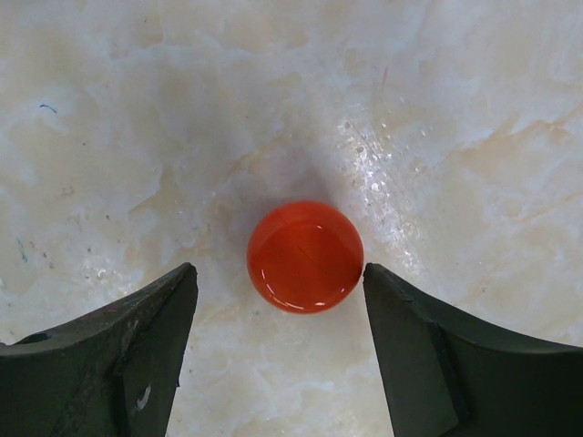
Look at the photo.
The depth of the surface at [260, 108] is 5.8 inches.
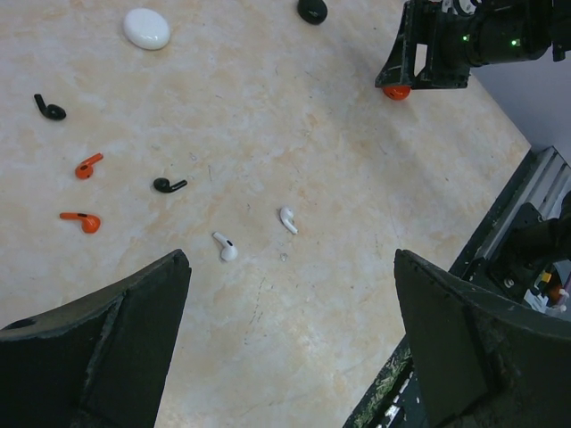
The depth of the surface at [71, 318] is 3.1 inches.
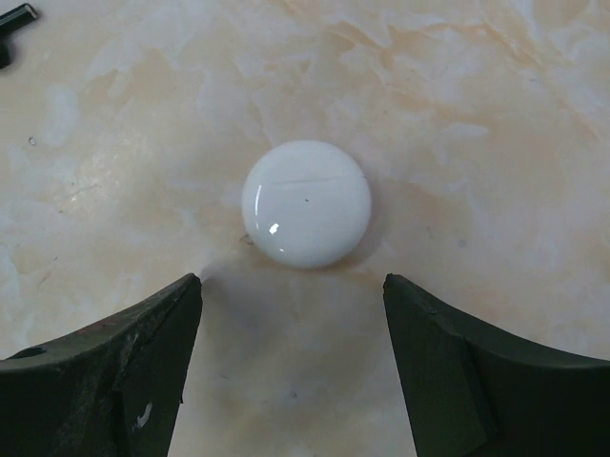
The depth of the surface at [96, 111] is 6.2 inches.
